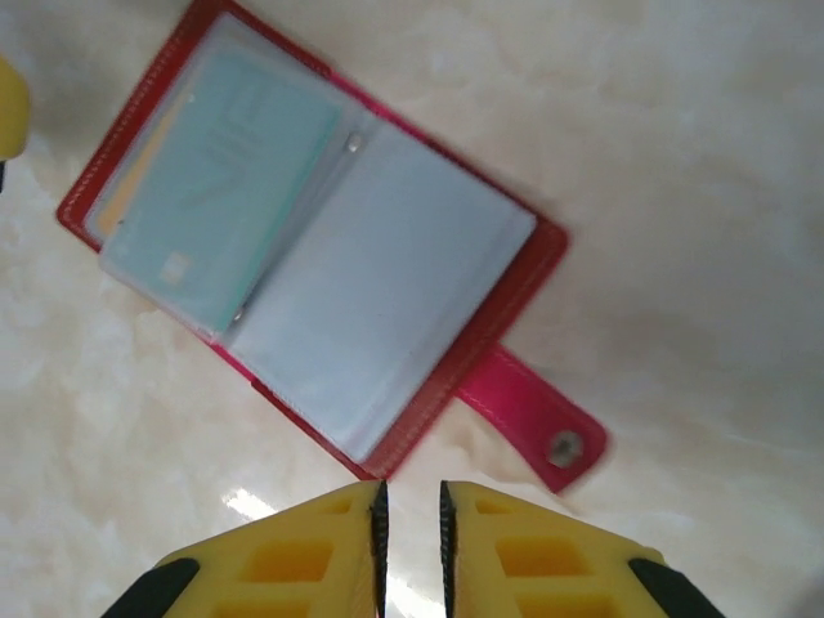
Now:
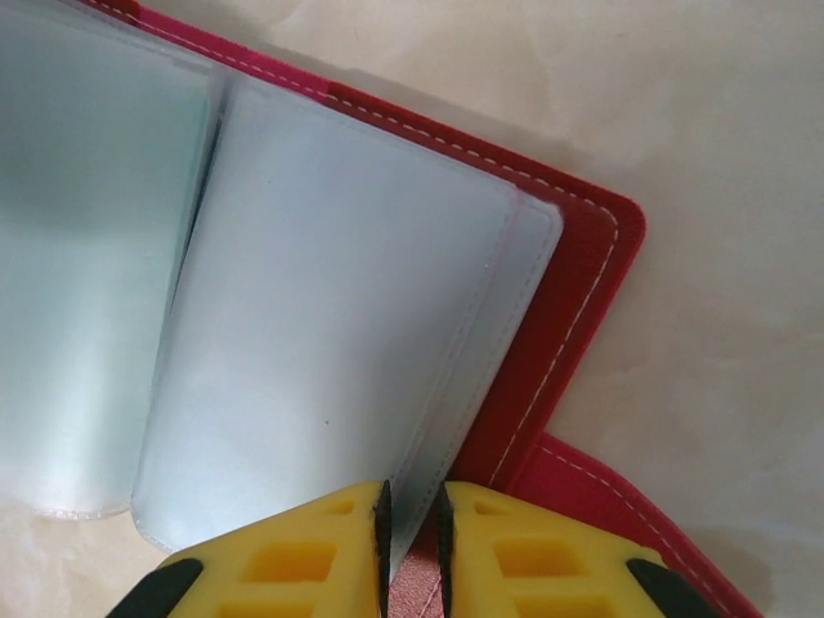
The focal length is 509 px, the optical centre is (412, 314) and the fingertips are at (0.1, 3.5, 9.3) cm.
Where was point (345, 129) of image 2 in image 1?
[435, 161]
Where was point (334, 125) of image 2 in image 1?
[429, 158]
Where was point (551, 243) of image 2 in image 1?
[522, 242]
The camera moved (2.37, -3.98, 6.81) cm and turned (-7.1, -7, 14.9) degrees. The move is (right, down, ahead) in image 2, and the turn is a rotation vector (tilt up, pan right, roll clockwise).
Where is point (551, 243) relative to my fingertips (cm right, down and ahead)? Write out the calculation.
In image 1: (522, 242)
Lens distortion: small
With the camera's turn undone = (522, 242) rotated by (7.1, 7, -14.9) degrees = (560, 137)
Parallax in y = 137 − 243 = -106 px
Pixels from centre = 137 − 314 = -177 px
Depth = (focal length × move down − pixels from centre × move ahead) ÷ parallax = (509 × (-3.98) − (-177) × 6.81) ÷ (-106) = (-2025.82 − (-1205.37)) ÷ (-106) = -820.45 ÷ (-106) = 7.7 cm
Right of the camera = (x − centre x) × depth ÷ focal length = (551 − 412) × 7.7 ÷ 509 = 2.1 cm
Down from the camera = (y − centre y) × depth ÷ focal length = (243 − 314) × 7.7 ÷ 509 = -1.1 cm
Offset = (right, down, depth) − fingertips = (2.1, -1.1, 7.7) − (0.1, 3.5, 9.3) = (2.0, -4.6, -1.6) cm
Would the fingertips close on that exact spot? no
